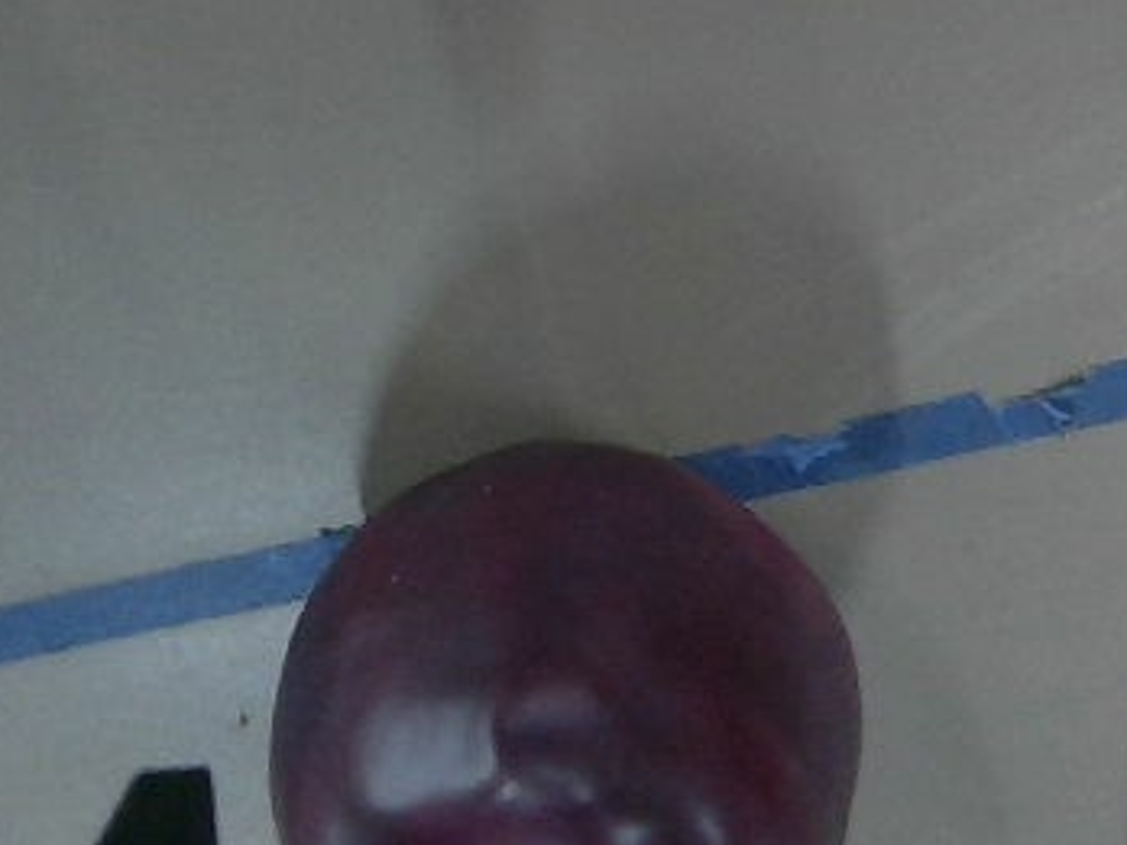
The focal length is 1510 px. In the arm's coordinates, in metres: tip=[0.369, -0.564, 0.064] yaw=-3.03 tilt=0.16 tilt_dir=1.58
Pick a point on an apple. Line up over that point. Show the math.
Apple: at (565, 743)
Spot straight below the gripper: (664, 791)
Error right in the picture ≈ -0.011 m
Error up in the picture ≈ 0.003 m
Picture right, in the arm's axes = (cos(yaw), sin(yaw)) = (cos(-3.03), sin(-3.03)) = (-0.994, -0.111)
Picture up, in the arm's axes = (-sin(yaw), cos(yaw)) = (0.111, -0.994)
Move = error right × picture right + error up × picture up = -0.011 × (-0.994, -0.111) + 0.003 × (0.111, -0.994) = (0.011, -0.002) m
Goal = tip + move = (0.369, -0.564) + (0.011, -0.002) = (0.380, -0.566) m
Length of the move = √(0.011² + (-0.002)²) = 0.011 m
Lined up before the move (within 0.02 m)? 0.011 < 0.02, so yes
